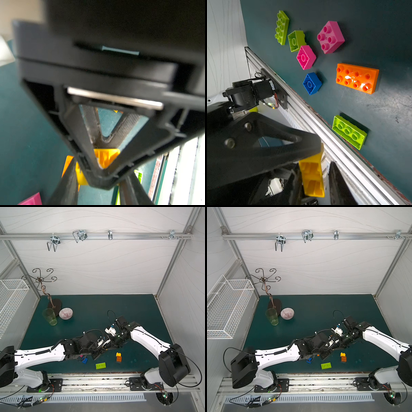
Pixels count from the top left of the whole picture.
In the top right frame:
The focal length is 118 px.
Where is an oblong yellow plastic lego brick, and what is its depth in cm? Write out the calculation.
Pixel: (311, 179)
Edge pixels: (300, 170), (321, 170)
Span in the image = 321 - 300 = 21 px
True span ≈ 1.6 cm
Distance from the camera = focal length * true span / span in the image = 118 * 1.6 / 21 = 9.0 cm
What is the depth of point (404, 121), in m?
0.15
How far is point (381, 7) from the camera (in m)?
0.14
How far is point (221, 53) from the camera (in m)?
0.55
